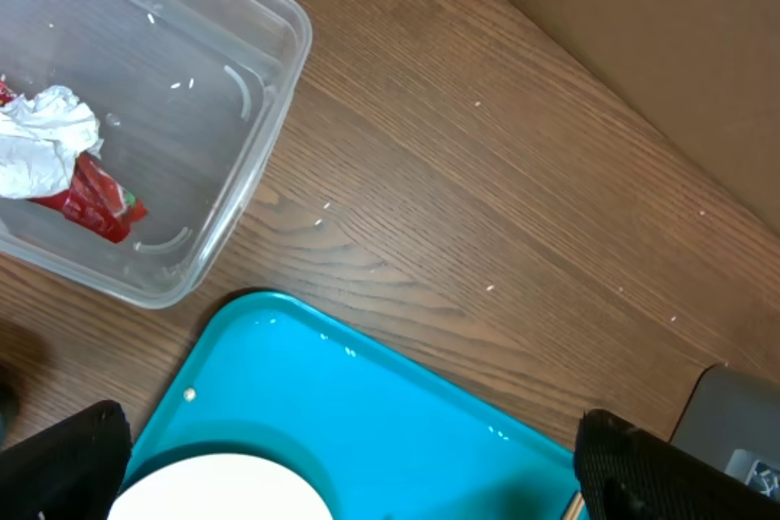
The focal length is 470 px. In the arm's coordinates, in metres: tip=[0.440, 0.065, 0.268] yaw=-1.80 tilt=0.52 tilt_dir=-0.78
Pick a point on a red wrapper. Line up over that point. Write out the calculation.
Red wrapper: at (97, 202)
Where the gripper would land: (249, 299)
Gap right in the image ≈ -0.097 m
Gap up in the image ≈ 0.066 m
Image right, in the arm's axes = (cos(yaw), sin(yaw)) = (cos(-1.80), sin(-1.80)) = (-0.227, -0.974)
Image up, in the arm's axes = (-sin(yaw), cos(yaw)) = (0.974, -0.227)
Move = gap right * image right + gap up * image up = -0.097 * (-0.227, -0.974) + 0.066 * (0.974, -0.227) = (0.086, 0.079) m
Goal = tip + move = (0.440, 0.065) + (0.086, 0.079) = (0.526, 0.144) m
Length of the move = sqrt(0.086^2 + 0.079^2) = 0.117 m
Lined up already (within 0.02 m)? 0.117 >= 0.02, so no
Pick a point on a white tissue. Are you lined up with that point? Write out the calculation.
White tissue: at (10, 146)
Where the gripper would land: (249, 299)
Gap right in the image ≈ -0.138 m
Gap up in the image ≈ 0.094 m
Image right, in the arm's axes = (cos(yaw), sin(yaw)) = (cos(-1.80), sin(-1.80)) = (-0.227, -0.974)
Image up, in the arm's axes = (-sin(yaw), cos(yaw)) = (0.974, -0.227)
Move = gap right * image right + gap up * image up = -0.138 * (-0.227, -0.974) + 0.094 * (0.974, -0.227) = (0.123, 0.113) m
Goal = tip + move = (0.440, 0.065) + (0.123, 0.113) = (0.563, 0.178) m
Length of the move = sqrt(0.123^2 + 0.113^2) = 0.167 m
Lined up (within 0.02 m)? 0.167 >= 0.02, so no
